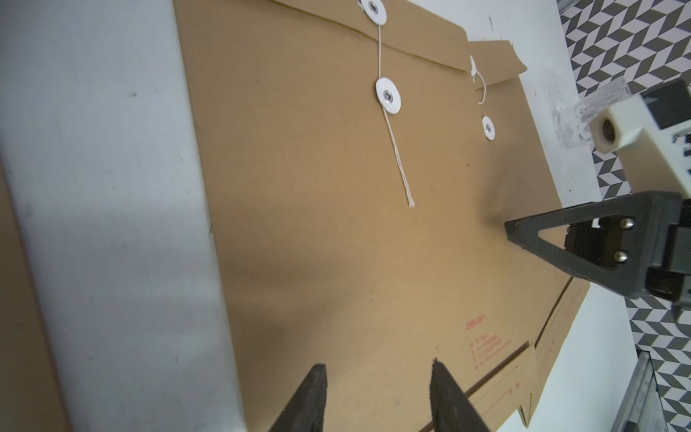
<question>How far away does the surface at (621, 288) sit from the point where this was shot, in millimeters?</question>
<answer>Somewhere near 162 millimeters.</answer>
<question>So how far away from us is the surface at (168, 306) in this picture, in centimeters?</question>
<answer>Maybe 10.0 centimeters.</answer>
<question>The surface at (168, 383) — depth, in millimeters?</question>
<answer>97 millimeters or so.</answer>
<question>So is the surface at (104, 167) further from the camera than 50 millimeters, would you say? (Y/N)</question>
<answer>Y</answer>
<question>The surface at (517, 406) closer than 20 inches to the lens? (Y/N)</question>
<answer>Y</answer>
